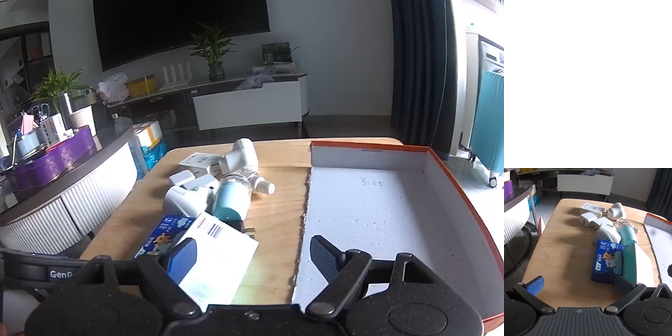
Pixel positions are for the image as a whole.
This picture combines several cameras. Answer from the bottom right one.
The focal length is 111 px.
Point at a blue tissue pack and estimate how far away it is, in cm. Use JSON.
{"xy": [607, 260], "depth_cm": 19.9}
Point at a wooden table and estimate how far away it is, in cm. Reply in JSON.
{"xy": [557, 254], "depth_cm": 24.0}
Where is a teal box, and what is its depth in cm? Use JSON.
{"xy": [630, 264], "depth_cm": 17.6}
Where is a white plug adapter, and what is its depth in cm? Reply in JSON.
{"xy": [607, 234], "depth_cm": 23.0}
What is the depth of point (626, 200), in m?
1.444
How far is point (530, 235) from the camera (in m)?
0.790
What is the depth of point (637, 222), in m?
0.361
